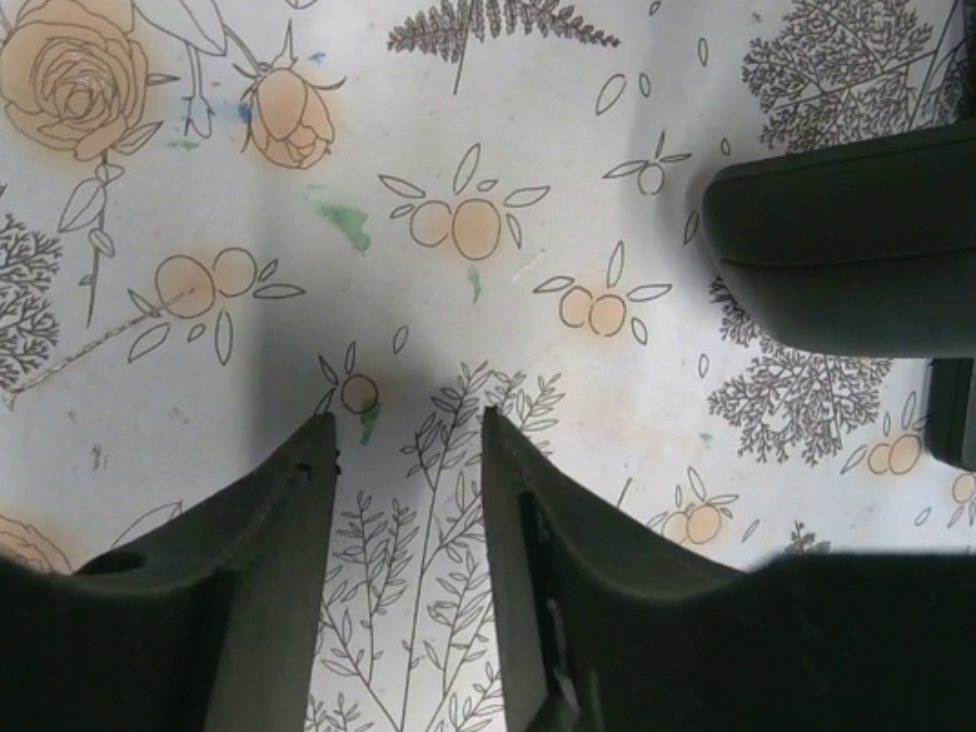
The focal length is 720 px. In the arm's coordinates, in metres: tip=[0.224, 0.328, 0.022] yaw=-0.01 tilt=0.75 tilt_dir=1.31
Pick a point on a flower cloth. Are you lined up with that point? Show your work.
Flower cloth: at (201, 170)
Spot straight below the gripper: (400, 421)
Gap right in the picture ~ -0.040 m
Gap up in the picture ~ 0.053 m
Picture right, in the arm's axes = (cos(yaw), sin(yaw)) = (cos(-0.01), sin(-0.01)) = (1.000, -0.010)
Picture up, in the arm's axes = (-sin(yaw), cos(yaw)) = (0.010, 1.000)
Move = gap right * picture right + gap up * picture up = -0.040 * (1.000, -0.010) + 0.053 * (0.010, 1.000) = (-0.039, 0.053) m
Target = tip + move = (0.224, 0.328) + (-0.039, 0.053) = (0.185, 0.381) m
Distance to move = sqrt((-0.039)**2 + 0.053**2) = 0.066 m
Lined up (within 0.02 m)? 0.066 >= 0.02, so no
